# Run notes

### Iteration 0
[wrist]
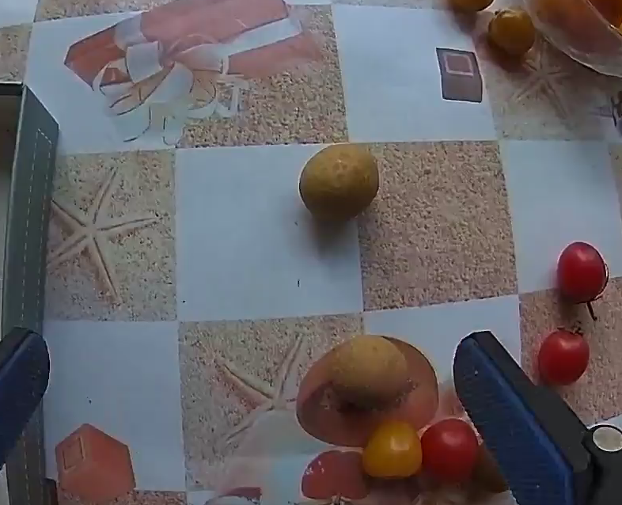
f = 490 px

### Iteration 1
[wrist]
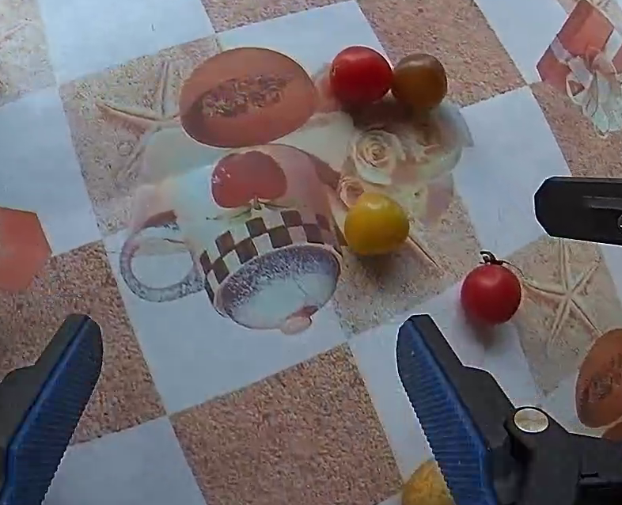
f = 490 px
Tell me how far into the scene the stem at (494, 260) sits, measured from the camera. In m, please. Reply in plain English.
From the viewpoint of this photo, the stem at (494, 260) is 0.174 metres away.
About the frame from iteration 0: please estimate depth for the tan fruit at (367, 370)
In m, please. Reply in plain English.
From where the picture was taken, the tan fruit at (367, 370) is about 0.156 metres away.
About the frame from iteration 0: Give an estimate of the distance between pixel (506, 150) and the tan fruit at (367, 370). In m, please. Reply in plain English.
Pixel (506, 150) and the tan fruit at (367, 370) sit about 0.110 metres from each other.
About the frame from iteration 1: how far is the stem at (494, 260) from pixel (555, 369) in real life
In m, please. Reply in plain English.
Between pixel (555, 369) and the stem at (494, 260), the distance is 0.062 metres.
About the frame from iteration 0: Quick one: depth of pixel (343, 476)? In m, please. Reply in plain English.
Relative to the camera, pixel (343, 476) sits at a depth of 0.170 metres.
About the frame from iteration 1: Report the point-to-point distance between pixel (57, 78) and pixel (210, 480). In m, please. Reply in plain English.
The 3D distance between pixel (57, 78) and pixel (210, 480) comes to 0.159 metres.
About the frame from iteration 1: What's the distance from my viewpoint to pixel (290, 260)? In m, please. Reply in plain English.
Pixel (290, 260) sits 0.171 metres from the camera.
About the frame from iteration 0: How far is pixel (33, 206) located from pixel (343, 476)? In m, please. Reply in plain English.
A string stretched from pixel (33, 206) to pixel (343, 476) would measure 0.148 metres.
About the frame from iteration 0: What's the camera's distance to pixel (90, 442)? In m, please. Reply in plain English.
The depth of pixel (90, 442) is 0.158 metres.
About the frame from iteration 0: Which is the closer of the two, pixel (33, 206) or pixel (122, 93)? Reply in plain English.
Checking pixel (33, 206) against pixel (122, 93), the one with less depth is pixel (33, 206).
